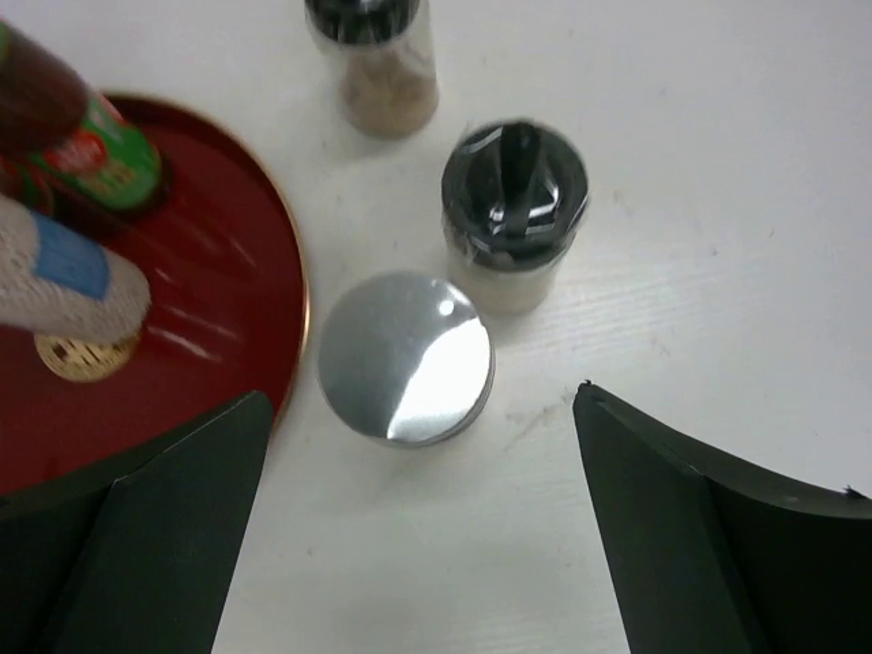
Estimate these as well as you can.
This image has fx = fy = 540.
nearer of the silver lid at (406, 348) and the red sauce bottle at (61, 128): The silver lid.
the silver lid at (406, 348) est. width: 0.057 metres.
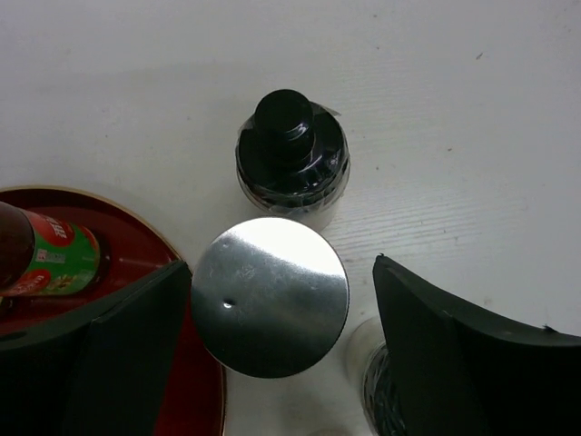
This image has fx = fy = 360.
nearer of the black-capped jar at (293, 165) and the silver lid at (270, 288): The silver lid.
